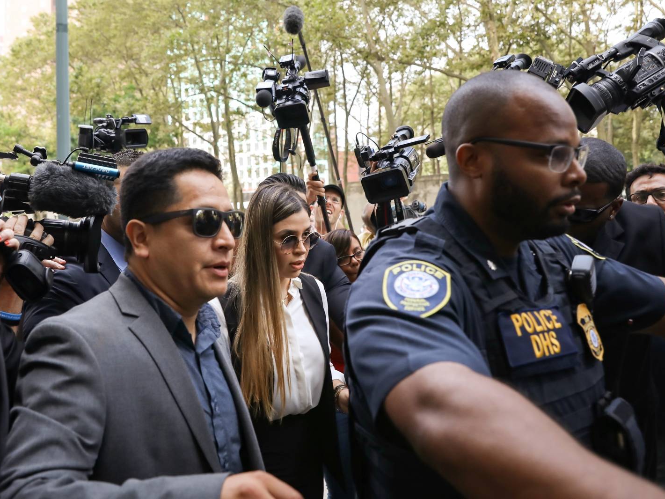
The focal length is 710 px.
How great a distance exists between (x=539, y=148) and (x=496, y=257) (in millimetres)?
303

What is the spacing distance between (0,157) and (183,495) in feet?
8.30

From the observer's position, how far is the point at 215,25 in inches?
894

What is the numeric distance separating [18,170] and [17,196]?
24.8 m

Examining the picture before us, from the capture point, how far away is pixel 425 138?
4.20 metres

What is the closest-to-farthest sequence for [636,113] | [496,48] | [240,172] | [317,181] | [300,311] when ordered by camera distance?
[300,311] → [317,181] → [496,48] → [636,113] → [240,172]

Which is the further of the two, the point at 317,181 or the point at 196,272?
the point at 317,181

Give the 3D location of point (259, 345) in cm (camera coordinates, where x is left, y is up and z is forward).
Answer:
(33, -43, 321)

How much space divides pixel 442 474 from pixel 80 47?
25332 millimetres

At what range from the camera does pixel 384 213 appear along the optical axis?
4.14m

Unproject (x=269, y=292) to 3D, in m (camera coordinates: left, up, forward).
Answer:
(0.30, -0.21, 3.38)

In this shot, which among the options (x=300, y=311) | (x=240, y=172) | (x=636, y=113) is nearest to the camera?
(x=300, y=311)

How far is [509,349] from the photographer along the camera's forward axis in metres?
1.69

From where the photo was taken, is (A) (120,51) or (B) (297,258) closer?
(B) (297,258)

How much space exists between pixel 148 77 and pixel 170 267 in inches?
898

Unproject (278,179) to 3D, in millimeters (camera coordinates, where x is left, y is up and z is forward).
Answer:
(368, 482, 4875)

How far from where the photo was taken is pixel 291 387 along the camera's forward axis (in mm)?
3231

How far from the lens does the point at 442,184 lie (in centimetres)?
216

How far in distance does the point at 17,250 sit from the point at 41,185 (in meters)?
0.29

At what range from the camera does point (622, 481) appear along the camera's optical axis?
1170mm

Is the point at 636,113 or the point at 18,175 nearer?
the point at 18,175

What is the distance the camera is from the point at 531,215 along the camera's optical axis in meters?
1.80

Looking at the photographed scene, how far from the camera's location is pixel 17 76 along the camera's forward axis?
83.6 feet
